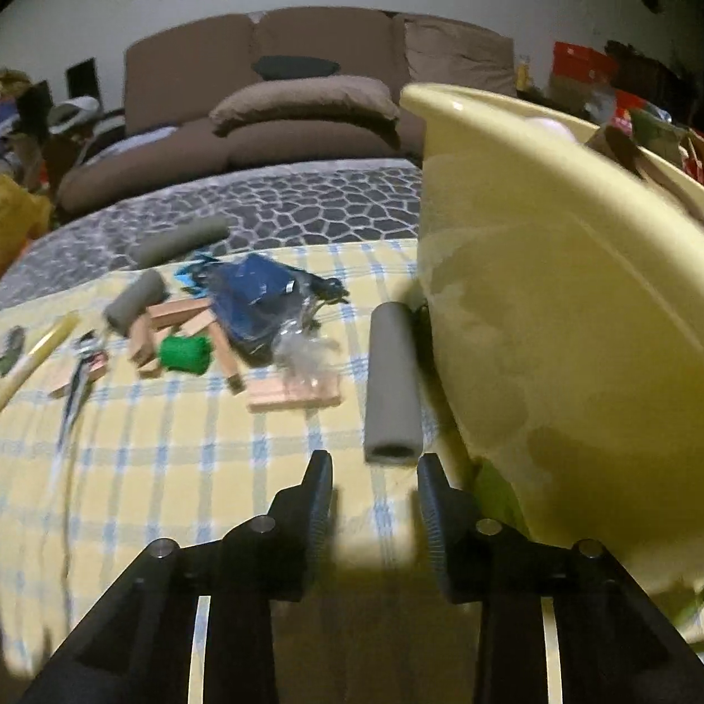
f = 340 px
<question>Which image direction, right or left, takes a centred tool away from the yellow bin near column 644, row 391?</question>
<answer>left</answer>
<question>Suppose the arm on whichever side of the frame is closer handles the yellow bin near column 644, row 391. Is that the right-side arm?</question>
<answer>yes</answer>
